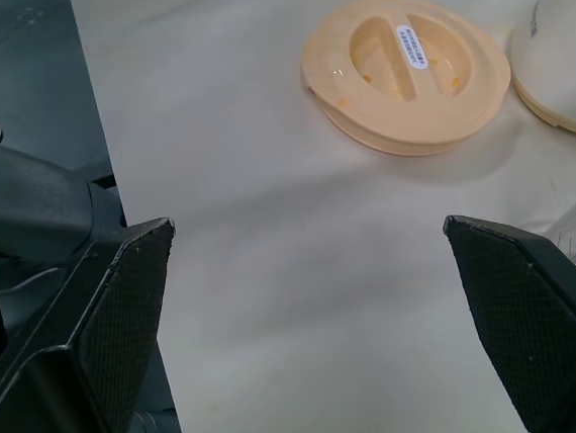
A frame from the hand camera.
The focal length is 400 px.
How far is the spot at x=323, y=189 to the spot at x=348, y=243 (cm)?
~3.6 cm

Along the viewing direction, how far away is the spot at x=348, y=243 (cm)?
~22.5 cm

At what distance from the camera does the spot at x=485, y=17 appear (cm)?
~31.3 cm

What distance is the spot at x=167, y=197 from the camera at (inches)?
~9.0 in

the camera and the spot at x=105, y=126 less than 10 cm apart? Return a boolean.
False

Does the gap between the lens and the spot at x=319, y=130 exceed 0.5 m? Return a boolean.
False

